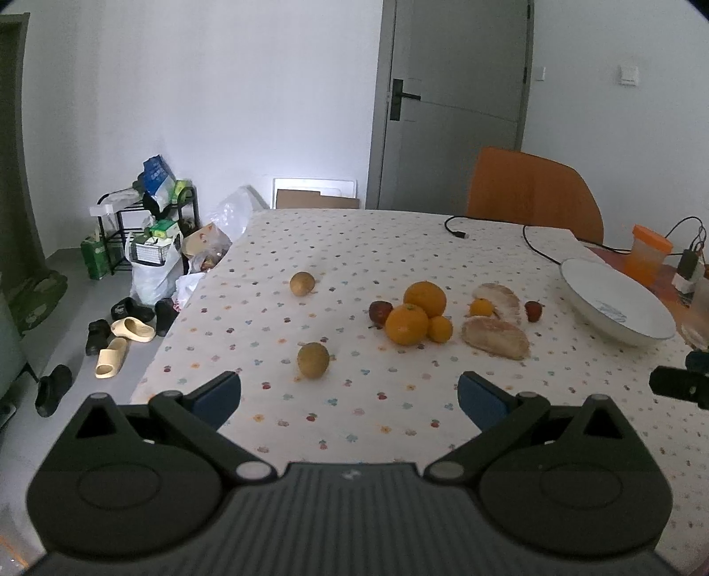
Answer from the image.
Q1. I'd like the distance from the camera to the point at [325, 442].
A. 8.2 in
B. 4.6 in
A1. A

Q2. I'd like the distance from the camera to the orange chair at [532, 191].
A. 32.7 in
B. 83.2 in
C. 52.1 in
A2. A

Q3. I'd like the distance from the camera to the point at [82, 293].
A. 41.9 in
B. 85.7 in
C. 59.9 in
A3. C

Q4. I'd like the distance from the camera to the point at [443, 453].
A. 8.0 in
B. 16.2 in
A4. A

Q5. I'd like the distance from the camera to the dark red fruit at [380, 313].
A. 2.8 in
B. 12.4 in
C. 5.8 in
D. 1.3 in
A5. B

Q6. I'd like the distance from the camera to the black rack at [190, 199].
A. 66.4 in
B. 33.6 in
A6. A

